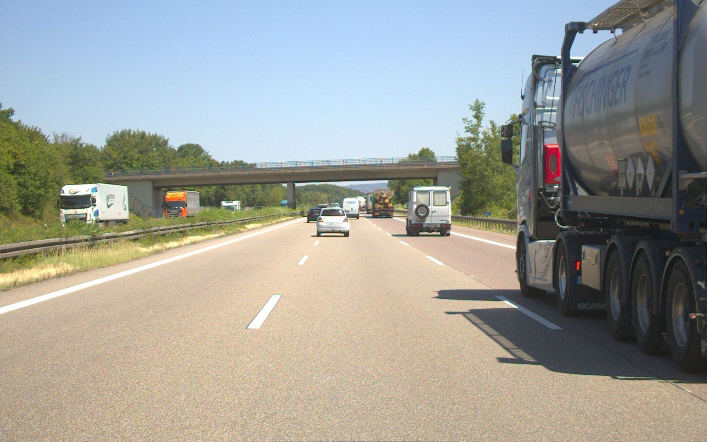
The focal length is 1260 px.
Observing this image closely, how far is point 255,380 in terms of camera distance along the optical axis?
1129cm

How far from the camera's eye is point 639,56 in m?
14.1

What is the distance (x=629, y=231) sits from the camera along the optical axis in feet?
53.6

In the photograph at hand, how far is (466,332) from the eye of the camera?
15.8 meters

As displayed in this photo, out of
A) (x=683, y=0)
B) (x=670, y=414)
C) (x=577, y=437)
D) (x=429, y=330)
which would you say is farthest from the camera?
(x=429, y=330)

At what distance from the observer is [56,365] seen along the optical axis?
12.3 meters

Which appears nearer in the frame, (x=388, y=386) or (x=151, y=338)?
(x=388, y=386)

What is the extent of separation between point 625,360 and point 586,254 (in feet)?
11.9

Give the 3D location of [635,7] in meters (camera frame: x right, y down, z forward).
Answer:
(3.38, -2.47, 15.01)

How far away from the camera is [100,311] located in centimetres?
1880

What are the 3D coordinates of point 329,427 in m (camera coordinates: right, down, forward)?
(-0.15, 1.49, 9.01)

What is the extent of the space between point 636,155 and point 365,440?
660 centimetres

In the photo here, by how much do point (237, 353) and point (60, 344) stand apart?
91.2 inches

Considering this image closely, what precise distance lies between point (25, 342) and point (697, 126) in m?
7.84

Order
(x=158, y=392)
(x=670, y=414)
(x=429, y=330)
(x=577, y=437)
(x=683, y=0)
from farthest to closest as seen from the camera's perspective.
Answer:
(x=429, y=330)
(x=683, y=0)
(x=158, y=392)
(x=670, y=414)
(x=577, y=437)

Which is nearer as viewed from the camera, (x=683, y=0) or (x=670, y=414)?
(x=670, y=414)

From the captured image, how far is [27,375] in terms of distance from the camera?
38.1 feet

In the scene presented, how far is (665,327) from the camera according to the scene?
12617 mm

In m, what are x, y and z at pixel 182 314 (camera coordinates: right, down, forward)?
(-2.42, 1.39, 18.12)

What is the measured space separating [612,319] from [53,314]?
796 centimetres

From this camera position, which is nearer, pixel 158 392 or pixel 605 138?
pixel 158 392

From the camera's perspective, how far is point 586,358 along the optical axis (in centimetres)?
1294

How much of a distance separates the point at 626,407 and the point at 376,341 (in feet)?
16.4
